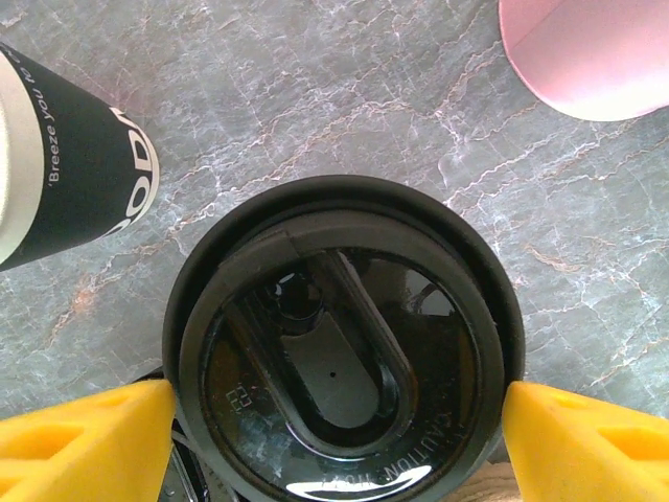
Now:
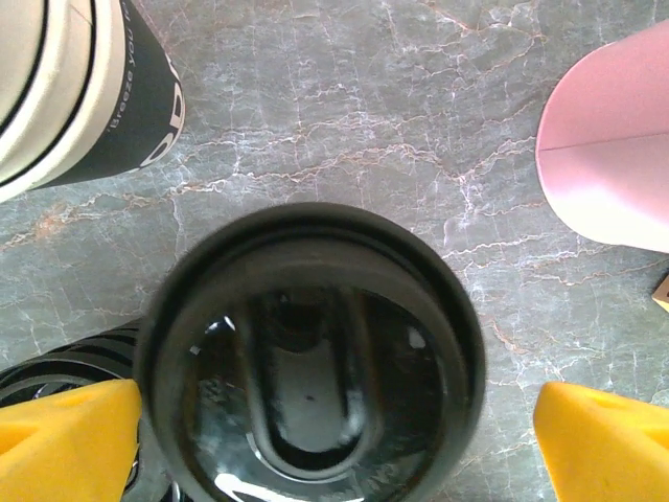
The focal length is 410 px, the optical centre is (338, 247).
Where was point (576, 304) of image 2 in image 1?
[619, 197]
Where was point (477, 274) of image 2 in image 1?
[493, 204]
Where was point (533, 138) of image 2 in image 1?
[499, 42]
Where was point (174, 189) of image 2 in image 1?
[172, 228]
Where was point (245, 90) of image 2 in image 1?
[200, 114]
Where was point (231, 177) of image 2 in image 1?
[217, 198]
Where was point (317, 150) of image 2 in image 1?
[285, 142]
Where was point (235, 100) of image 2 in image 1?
[196, 127]
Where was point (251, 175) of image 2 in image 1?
[234, 189]
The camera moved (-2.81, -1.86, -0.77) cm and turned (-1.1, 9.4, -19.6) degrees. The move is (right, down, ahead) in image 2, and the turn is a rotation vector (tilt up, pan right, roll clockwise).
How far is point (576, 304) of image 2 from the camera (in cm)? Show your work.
In image 1: (619, 197)
Lens distortion: small
With the camera's turn undone = (619, 197) rotated by (1.1, -9.4, 19.6) degrees = (532, 272)
Shift in x = 532 − 576 = -44 px
Pixels from centre = 532 − 338 = 194 px
Depth = (focal length × move right − pixels from centre × move ahead) ÷ shift = (410 × (-2.81) − 194 × (-0.77)) ÷ (-44) = (-1152.1 − (-149.38)) ÷ (-44) = -1002.72 ÷ (-44) = 22.8 cm
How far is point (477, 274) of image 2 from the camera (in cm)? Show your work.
In image 1: (493, 204)
Lens distortion: small
With the camera's turn undone = (493, 204) rotated by (1.1, -9.4, 19.6) degrees = (428, 239)
Shift in x = 428 − 477 = -49 px
Pixels from centre = 428 − 338 = 90 px
Depth = (focal length × move right − pixels from centre × move ahead) ÷ shift = (410 × (-2.81) − 90 × (-0.77)) ÷ (-49) = (-1152.1 − (-69.3)) ÷ (-49) = -1082.8 ÷ (-49) = 22.1 cm
